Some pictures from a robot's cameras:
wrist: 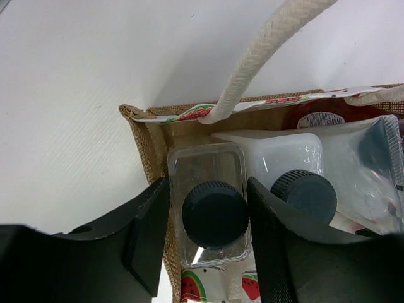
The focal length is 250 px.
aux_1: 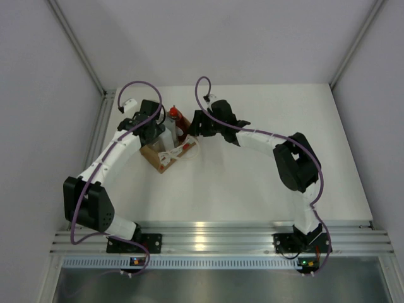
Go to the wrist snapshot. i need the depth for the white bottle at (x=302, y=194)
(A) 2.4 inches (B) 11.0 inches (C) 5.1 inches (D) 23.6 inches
C

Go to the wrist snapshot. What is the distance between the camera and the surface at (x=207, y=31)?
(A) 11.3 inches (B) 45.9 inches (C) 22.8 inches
A

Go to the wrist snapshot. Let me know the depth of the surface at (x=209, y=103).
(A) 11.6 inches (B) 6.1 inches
A

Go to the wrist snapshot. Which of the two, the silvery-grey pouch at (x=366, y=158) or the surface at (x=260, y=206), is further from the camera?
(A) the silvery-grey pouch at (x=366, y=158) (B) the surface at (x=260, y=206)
A

